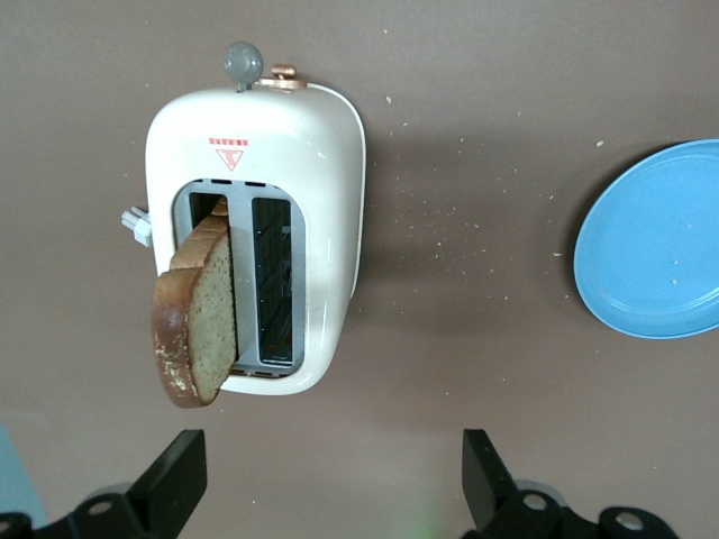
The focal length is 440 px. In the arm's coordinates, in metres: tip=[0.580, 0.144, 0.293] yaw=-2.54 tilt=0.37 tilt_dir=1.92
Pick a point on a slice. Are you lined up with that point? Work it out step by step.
Slice: at (200, 313)
Spot straight below the gripper: (380, 206)
Error right in the image ≈ -0.092 m
Error up in the image ≈ 0.001 m
Image right, in the arm's axes = (cos(yaw), sin(yaw)) = (cos(-2.54), sin(-2.54)) = (-0.824, -0.566)
Image up, in the arm's axes = (-sin(yaw), cos(yaw)) = (0.566, -0.824)
Move = error right * image right + error up * image up = -0.092 * (-0.824, -0.566) + 0.001 * (0.566, -0.824) = (0.076, 0.051) m
Target = tip + move = (0.580, 0.144) + (0.076, 0.051) = (0.656, 0.195) m
Length of the move = sqrt(0.076^2 + 0.051^2) = 0.092 m
Lined up (within 0.02 m)? 0.092 >= 0.02, so no
